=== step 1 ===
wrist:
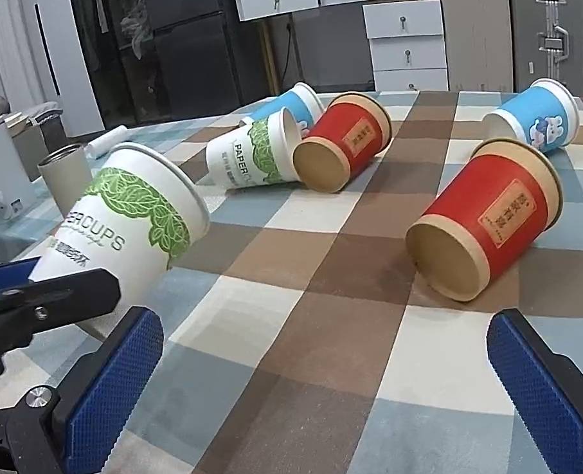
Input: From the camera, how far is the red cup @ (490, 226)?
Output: Approx. 18.8 centimeters
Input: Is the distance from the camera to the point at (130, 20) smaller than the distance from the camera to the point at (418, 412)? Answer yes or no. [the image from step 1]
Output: No
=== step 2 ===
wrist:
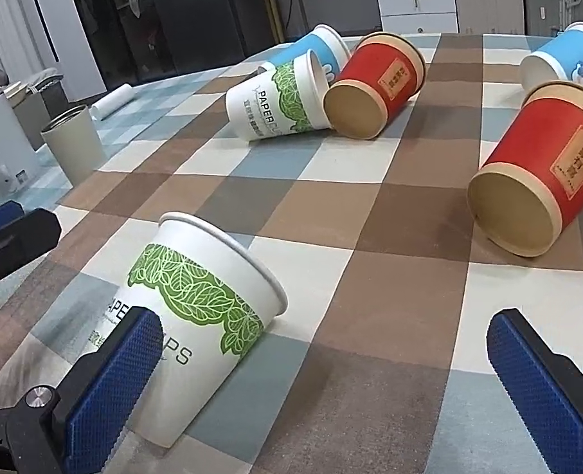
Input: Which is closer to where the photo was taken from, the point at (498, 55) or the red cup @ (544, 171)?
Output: The red cup @ (544, 171)
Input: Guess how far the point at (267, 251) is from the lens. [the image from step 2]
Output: Approx. 24.8 centimeters
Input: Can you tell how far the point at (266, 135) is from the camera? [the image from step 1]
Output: Approx. 35.7 centimeters
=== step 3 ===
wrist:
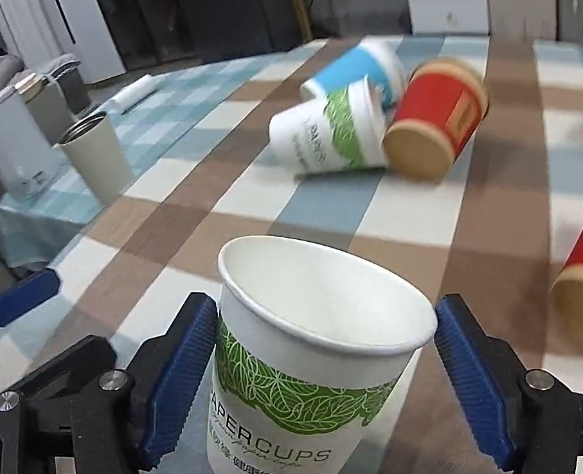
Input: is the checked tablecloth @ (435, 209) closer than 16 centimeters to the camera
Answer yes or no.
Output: No
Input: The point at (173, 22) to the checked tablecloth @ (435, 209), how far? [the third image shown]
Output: Approx. 247.0 centimeters
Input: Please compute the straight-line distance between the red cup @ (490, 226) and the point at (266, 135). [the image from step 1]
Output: Approx. 23.0 centimeters
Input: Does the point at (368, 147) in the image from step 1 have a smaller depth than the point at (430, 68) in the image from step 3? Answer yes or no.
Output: No
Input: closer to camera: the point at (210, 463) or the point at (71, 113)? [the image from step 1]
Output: The point at (210, 463)
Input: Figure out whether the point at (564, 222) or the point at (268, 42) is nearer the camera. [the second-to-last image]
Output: The point at (564, 222)
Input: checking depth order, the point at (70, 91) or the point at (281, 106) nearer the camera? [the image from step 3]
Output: The point at (281, 106)
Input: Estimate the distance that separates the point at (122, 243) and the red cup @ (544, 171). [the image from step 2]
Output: Approx. 29.1 centimeters
